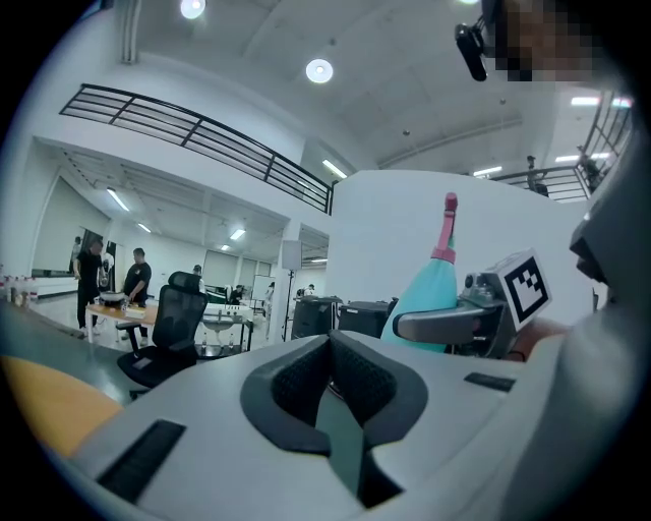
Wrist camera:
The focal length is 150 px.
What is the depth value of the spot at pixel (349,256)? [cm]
267.1 cm

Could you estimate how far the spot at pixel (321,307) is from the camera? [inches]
73.8 in

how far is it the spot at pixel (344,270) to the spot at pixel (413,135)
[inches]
190.9 in

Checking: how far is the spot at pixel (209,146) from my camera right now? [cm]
175.6 cm

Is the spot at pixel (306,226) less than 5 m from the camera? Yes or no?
yes

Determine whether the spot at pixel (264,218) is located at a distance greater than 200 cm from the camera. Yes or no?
yes

